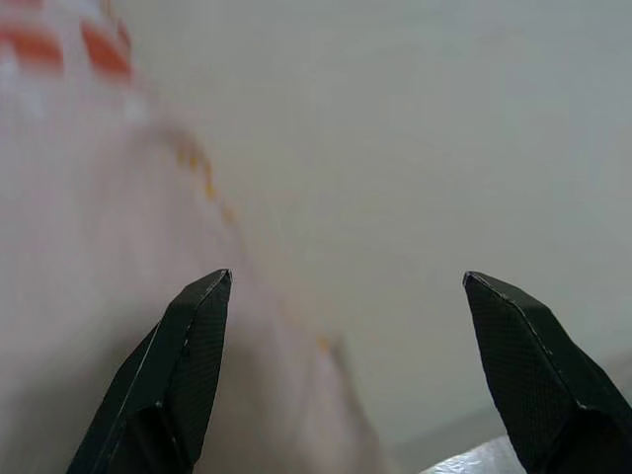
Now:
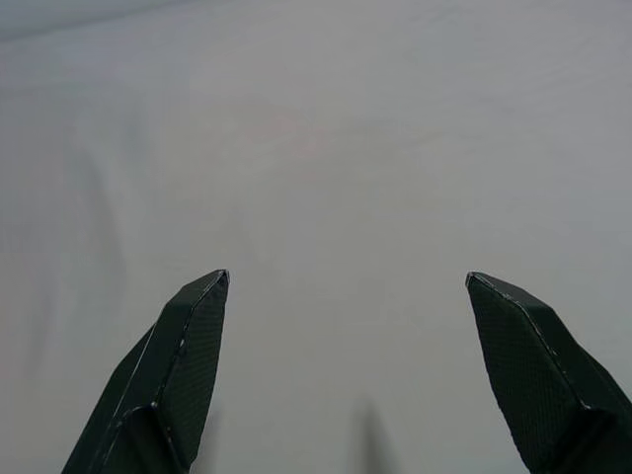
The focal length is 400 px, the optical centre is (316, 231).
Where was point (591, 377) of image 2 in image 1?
on the gripper
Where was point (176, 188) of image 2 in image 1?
[194, 89]
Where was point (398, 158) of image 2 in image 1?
[423, 70]
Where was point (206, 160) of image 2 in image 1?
[222, 55]
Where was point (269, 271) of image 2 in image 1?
[294, 192]
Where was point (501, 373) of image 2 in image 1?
on the gripper
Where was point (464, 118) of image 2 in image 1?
[499, 21]
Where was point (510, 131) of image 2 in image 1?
[543, 45]
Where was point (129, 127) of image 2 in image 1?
[130, 0]
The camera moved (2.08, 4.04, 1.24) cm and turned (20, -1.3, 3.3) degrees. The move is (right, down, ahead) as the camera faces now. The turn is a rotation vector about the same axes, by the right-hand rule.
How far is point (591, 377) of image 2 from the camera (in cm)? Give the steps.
In image 1: it moves with the camera, so can't triangulate
Estimated depth: about 6.8 cm
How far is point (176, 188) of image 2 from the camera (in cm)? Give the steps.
In image 1: (194, 89)
Lens distortion: small
With the camera's turn undone = (194, 89) rotated by (-20, 1.3, -3.3) degrees = (207, 241)
Disparity in y = 241 - 188 = 53 px
Pixels from centre = 241 - 231 = 10 px
Depth = (focal length * move down - pixels from centre * move ahead) / disparity = (400 * 4.04 - 10 * 1.24) / 53 = (1616 - 12.4) / 53 = 1603.6 / 53 = 30.3 cm
